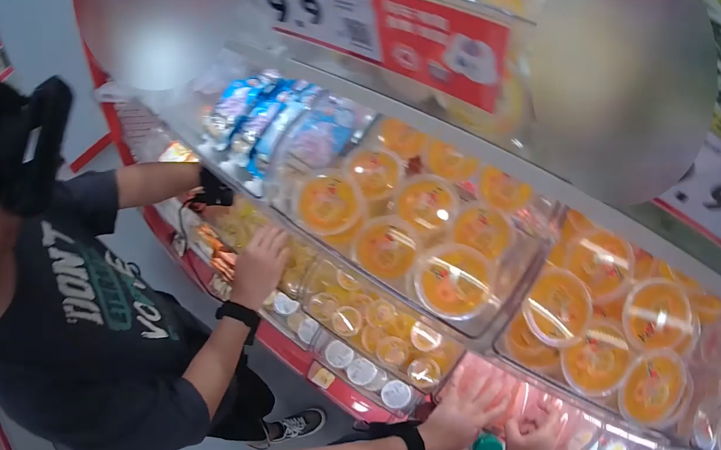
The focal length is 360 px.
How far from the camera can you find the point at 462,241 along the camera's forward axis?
0.377 metres

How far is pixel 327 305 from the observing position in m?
0.562

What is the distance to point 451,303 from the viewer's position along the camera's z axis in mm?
312

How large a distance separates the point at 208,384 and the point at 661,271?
591 mm

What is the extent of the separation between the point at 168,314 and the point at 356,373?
41.9 centimetres

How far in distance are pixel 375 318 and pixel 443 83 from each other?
44.3 centimetres

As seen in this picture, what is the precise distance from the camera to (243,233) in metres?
0.626

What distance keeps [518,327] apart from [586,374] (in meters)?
0.083

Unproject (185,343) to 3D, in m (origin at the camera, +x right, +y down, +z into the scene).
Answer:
(-0.305, 0.214, 0.551)

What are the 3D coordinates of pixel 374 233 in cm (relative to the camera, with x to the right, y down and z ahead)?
(1.5, 0.9, 38.7)

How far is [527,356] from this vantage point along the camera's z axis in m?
0.299

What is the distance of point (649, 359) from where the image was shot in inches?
8.73

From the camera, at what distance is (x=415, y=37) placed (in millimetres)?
159

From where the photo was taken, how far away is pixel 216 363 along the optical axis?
471 millimetres

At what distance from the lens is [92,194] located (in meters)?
0.447

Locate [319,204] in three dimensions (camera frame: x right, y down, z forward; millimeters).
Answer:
(-42, -21, 372)
